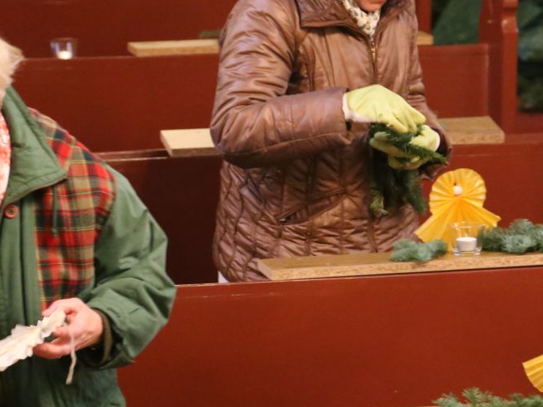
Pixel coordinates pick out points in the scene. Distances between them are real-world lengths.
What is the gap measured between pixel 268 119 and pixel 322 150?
12cm

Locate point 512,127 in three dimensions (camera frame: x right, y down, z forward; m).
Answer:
(0.68, -0.22, 4.85)

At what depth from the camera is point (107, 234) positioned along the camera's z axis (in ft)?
8.38

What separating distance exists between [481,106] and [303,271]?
6.21 feet

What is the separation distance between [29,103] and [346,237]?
1634 mm

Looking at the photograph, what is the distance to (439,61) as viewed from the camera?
494cm

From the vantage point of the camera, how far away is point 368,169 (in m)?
3.38

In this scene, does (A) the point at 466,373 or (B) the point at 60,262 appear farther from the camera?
(A) the point at 466,373

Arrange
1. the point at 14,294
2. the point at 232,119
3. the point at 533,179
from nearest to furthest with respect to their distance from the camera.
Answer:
1. the point at 14,294
2. the point at 232,119
3. the point at 533,179

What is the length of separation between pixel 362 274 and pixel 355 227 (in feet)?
0.41

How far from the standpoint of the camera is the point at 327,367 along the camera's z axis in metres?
3.36

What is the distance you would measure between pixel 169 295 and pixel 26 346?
278mm

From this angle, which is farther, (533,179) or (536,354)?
(533,179)

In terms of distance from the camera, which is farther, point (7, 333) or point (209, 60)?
point (209, 60)

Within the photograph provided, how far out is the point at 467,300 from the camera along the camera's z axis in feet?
11.0

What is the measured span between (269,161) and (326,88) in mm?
177

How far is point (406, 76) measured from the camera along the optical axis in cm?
335

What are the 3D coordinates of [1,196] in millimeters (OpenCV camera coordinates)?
(-373, -10, 2423)

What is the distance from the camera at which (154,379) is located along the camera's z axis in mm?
3293

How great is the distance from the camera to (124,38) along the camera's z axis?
223 inches

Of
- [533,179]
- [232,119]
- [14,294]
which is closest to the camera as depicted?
[14,294]

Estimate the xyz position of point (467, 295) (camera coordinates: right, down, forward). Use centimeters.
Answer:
(38, 18, 336)

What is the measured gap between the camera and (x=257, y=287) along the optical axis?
3.27 metres
